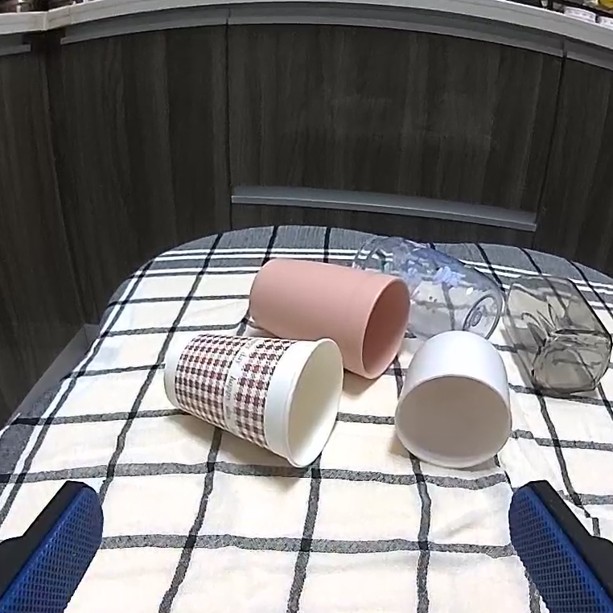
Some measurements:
Which horizontal direction in the image must a gripper holding the pink cup at [331, 314] go to deliver it to the white cup at [454, 399], right or left?
Answer:
right
Split the photo with one vertical cut so the plaid paper cup at [251, 395] and the white cup at [454, 399] land in different parts: is the white cup at [454, 399] in the right or left part?
Answer:
right
